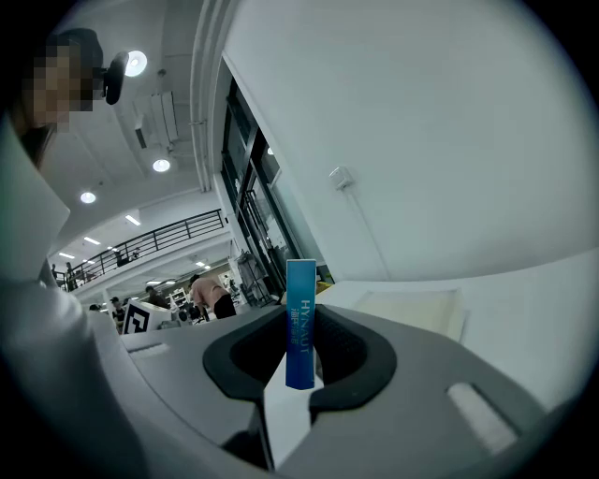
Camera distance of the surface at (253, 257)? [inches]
142.2 in
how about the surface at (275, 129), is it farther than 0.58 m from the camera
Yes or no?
yes
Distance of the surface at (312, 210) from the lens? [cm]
88.4 cm
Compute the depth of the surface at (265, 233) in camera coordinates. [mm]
2665 mm
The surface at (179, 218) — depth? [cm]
467.2 cm
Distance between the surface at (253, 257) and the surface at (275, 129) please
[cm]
320.9 cm
